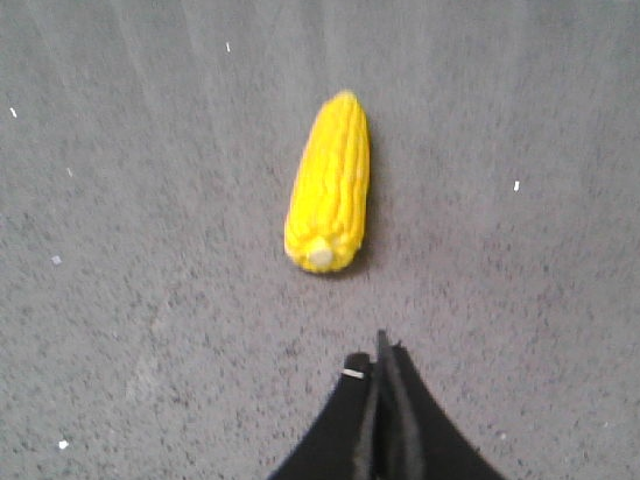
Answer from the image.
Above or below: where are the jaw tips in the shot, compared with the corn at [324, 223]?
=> In the shot, the jaw tips are below the corn at [324, 223].
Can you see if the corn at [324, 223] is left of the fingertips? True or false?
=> True.
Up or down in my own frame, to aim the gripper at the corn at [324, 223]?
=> It's down in the gripper's frame.
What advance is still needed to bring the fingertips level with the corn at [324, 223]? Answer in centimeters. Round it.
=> 22 centimeters more.
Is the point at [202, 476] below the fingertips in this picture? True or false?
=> True.
